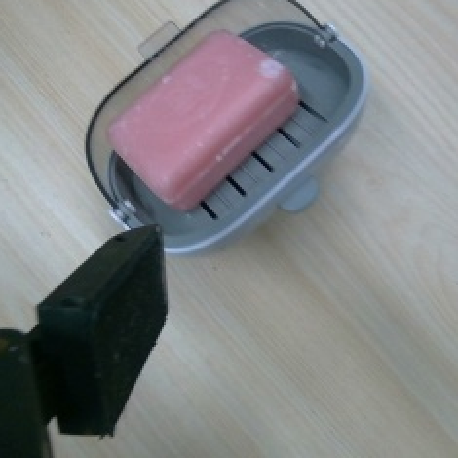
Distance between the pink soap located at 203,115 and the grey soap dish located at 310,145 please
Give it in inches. About 1.8 inches.
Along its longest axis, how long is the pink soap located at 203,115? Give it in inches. About 2.9 inches.
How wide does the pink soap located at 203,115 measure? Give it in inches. About 2.0 inches.
